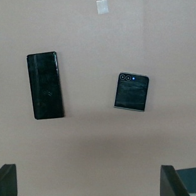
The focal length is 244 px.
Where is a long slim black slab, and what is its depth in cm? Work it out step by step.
Location: (45, 86)
Endpoints: (41, 53), (49, 118)
Apparent span = √((49 - 41)² + (118 - 53)²) = 65 px
True span ≈ 15.5 cm
Depth = focal length · true span / apparent span = 244 · 15.5 / 65 = 58.2 cm
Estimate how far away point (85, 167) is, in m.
0.594
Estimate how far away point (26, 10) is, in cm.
56.6
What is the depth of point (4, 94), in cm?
59.0
